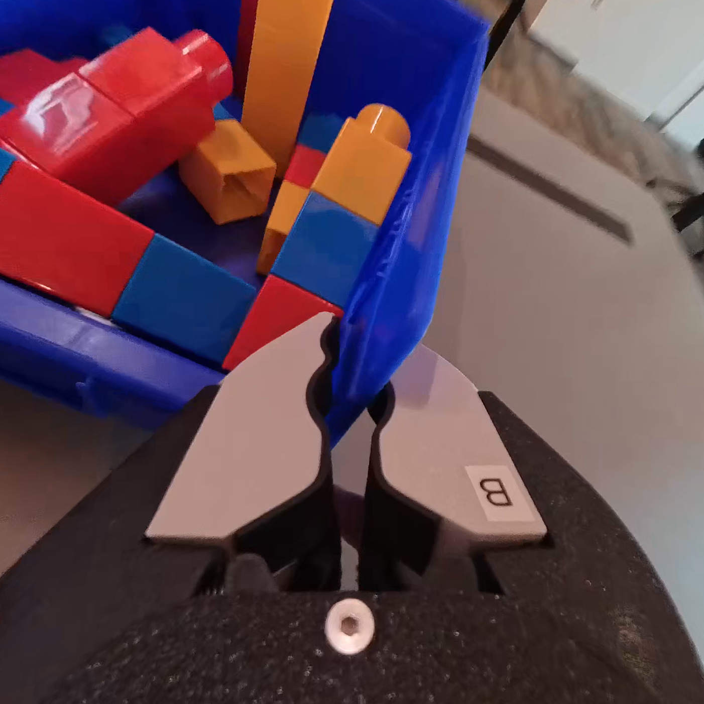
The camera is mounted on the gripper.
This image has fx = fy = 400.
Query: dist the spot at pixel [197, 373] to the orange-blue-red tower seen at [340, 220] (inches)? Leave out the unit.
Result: 3.2
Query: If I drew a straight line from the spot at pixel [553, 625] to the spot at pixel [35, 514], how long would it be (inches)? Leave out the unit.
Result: 6.1
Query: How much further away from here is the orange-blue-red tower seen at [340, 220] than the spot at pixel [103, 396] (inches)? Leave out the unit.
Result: 1.7
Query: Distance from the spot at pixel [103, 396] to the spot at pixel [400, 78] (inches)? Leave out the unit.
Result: 10.7
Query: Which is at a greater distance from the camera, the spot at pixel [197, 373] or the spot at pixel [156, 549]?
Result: spot at pixel [197, 373]
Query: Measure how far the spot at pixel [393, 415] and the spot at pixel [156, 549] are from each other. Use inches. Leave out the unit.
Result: 1.9
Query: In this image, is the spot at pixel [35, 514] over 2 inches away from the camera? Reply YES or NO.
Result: YES
